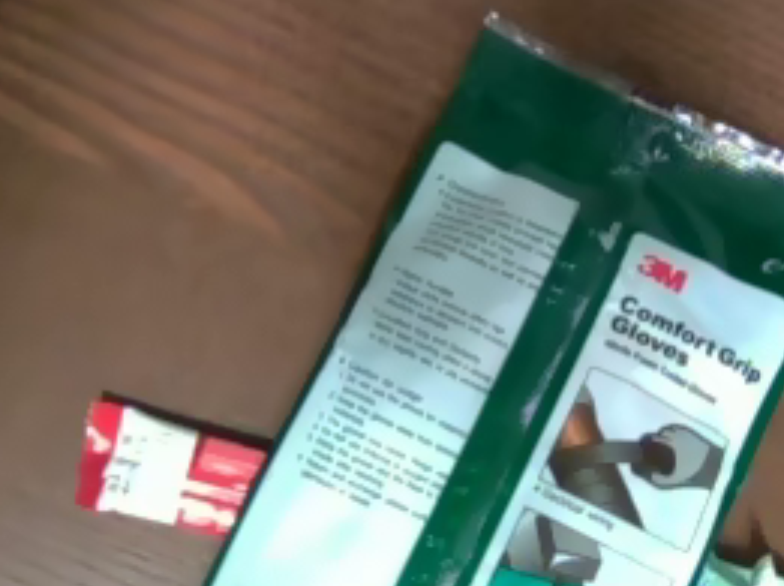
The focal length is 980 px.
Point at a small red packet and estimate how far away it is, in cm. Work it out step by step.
Location: (172, 467)
Opposite edges: (84, 448), (246, 494)
Span in the image = √((246 - 84)² + (494 - 448)²) = 168 px
Physical span ≈ 5.2 cm
Distance = focal length · physical span / span in the image = 980 · 5.2 / 168 = 30.3 cm
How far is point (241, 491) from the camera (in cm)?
30.4
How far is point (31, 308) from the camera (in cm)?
31.0
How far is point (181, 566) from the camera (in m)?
0.31
